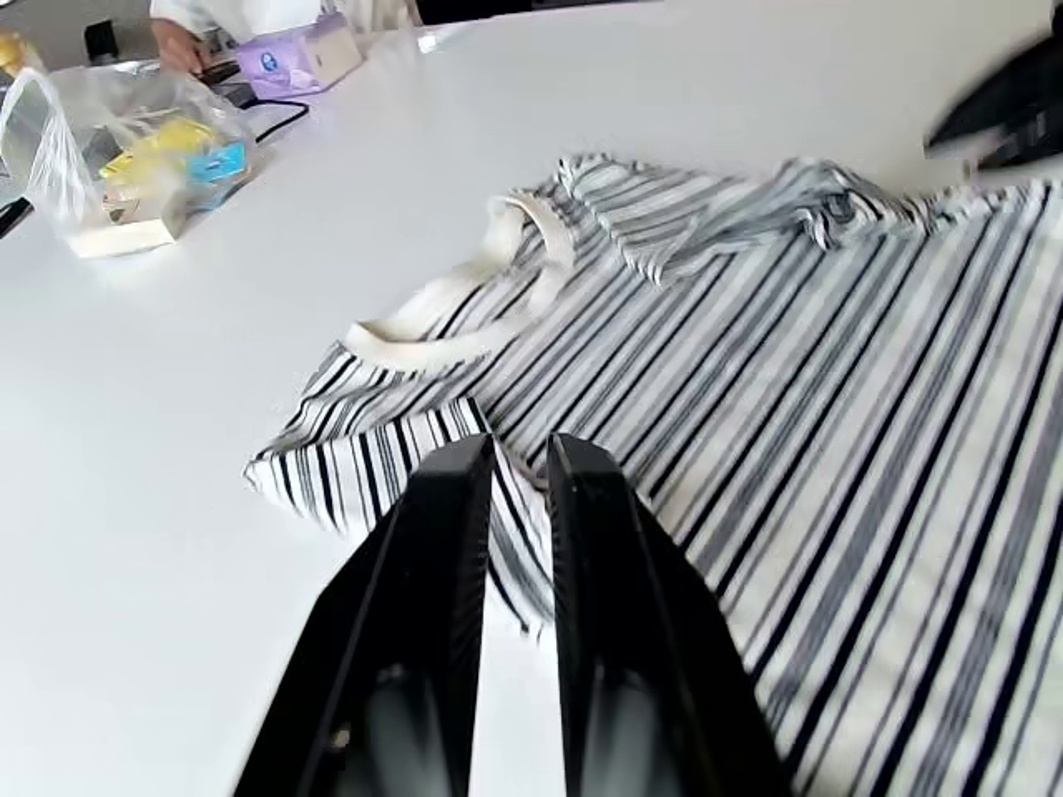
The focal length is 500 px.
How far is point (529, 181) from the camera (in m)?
0.380
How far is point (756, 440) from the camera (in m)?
0.194
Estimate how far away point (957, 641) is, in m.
0.141
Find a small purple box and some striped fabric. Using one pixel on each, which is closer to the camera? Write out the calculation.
Small purple box: at (293, 62), depth ≈ 64.2 cm
Striped fabric: at (814, 361), depth ≈ 20.9 cm
Comparison: 20.9 < 64.2
Answer: striped fabric
